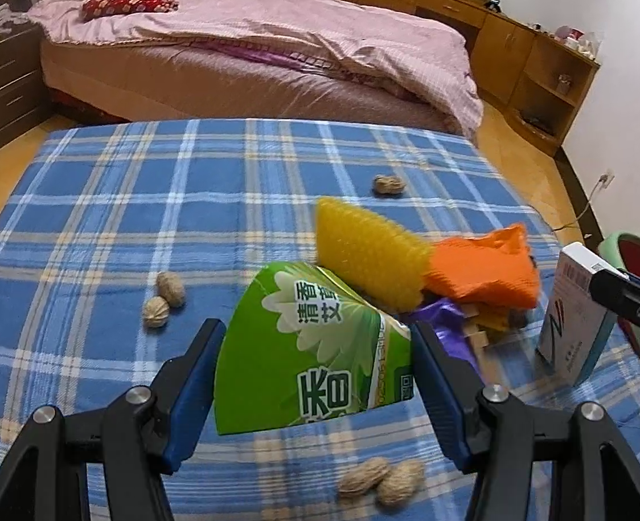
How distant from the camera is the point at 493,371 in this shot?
0.208 m

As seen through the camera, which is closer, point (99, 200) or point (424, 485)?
point (424, 485)

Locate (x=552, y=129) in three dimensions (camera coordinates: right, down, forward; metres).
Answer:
(1.795, -0.974, 2.120)

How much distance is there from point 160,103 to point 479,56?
103.64 inches

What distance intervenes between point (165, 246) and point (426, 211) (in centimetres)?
22.8

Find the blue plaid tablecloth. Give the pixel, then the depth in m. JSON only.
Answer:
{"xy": [98, 223], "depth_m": 0.234}

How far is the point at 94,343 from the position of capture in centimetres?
17.3

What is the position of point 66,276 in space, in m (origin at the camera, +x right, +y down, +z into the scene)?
(-0.176, 0.014, 0.197)

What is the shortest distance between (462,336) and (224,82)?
0.937 metres

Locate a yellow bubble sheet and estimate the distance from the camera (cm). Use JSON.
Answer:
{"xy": [369, 252], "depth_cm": 20.7}

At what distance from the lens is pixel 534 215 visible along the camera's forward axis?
35.4 centimetres

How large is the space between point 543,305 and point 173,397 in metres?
0.290

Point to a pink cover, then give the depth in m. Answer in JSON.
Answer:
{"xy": [259, 41], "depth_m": 0.845}

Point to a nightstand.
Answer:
(4, 86)

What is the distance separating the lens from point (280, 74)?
83.7 centimetres

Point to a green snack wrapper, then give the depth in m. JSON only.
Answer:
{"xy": [315, 360], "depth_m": 0.101}

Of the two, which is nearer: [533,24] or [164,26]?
[164,26]

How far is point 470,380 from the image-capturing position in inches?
3.32

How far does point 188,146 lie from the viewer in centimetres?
32.3

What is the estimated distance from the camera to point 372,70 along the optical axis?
0.772 m

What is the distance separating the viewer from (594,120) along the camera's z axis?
4.986ft

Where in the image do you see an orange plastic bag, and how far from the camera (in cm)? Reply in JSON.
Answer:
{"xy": [485, 269], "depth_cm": 21.3}

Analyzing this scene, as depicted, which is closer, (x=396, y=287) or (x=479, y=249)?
(x=396, y=287)
